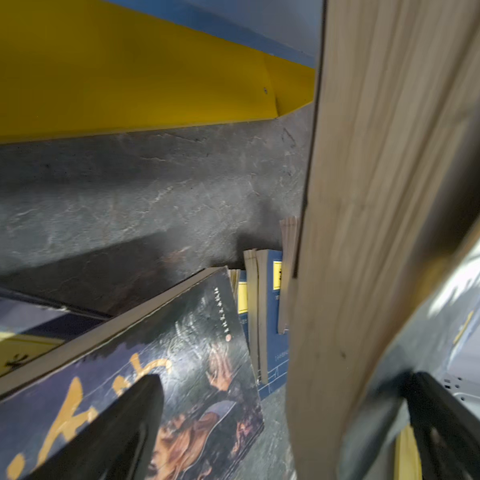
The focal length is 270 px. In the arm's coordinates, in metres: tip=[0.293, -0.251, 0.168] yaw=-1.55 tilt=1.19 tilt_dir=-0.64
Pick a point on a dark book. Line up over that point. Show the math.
Dark book: pixel (10, 424)
Where the gripper would land: (124, 377)
Error right in the picture ≈ -0.043 m
Error up in the picture ≈ -0.011 m
Picture right, in the arm's axes = (cos(yaw), sin(yaw)) = (cos(-1.55), sin(-1.55)) = (0.021, -1.000)
Picture up, in the arm's axes = (-sin(yaw), cos(yaw)) = (1.000, 0.021)
Move = error right * picture right + error up * picture up = -0.043 * (0.021, -1.000) + (-0.011) * (1.000, 0.021) = (-0.012, 0.043) m
New position = tip + move = (0.293, -0.251) + (-0.012, 0.043) = (0.281, -0.208) m
Length of the move = sqrt((-0.012)^2 + 0.043^2) = 0.045 m
Lined up to begin with (within 0.02 m)? 0.045 >= 0.02, so no
